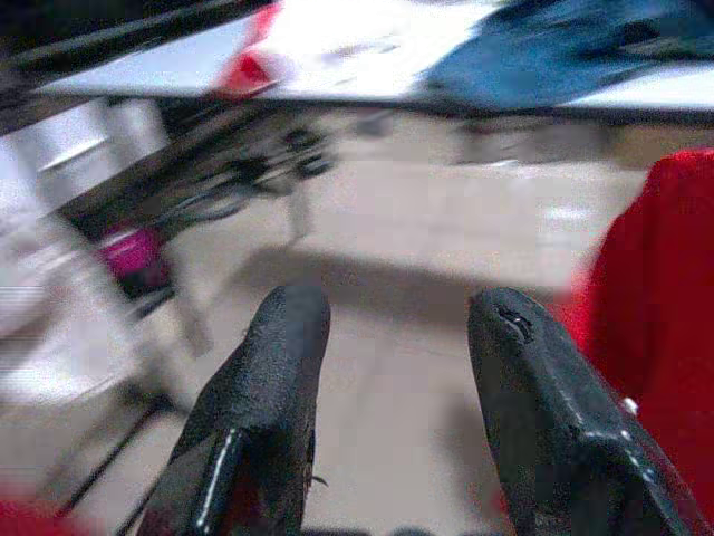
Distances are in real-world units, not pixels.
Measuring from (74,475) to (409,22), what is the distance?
1032 mm

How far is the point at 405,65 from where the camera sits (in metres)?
0.558

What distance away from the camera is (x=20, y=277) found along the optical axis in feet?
1.904

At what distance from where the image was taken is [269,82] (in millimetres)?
602

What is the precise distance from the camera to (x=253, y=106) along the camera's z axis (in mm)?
612

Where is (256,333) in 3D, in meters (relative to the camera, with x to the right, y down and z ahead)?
(-0.017, 0.011, 0.075)

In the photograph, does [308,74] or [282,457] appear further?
[308,74]

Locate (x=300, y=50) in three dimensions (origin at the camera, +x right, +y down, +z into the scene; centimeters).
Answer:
(-8.1, -29.0, 60.9)

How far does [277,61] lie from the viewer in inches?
23.80

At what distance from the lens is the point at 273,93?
592 mm

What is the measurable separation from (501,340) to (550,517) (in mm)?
27

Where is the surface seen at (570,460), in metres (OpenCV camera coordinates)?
(0.027, 0.025, 0.058)

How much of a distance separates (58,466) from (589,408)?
1140 mm

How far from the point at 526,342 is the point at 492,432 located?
0.022 m

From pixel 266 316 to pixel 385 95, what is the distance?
18.94 inches

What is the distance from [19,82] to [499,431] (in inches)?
47.73

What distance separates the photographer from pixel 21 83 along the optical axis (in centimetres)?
94.7

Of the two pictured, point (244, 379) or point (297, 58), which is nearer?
point (244, 379)

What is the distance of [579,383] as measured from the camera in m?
0.064

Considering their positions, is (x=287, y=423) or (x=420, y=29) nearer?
(x=287, y=423)

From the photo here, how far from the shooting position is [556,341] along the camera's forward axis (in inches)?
2.87
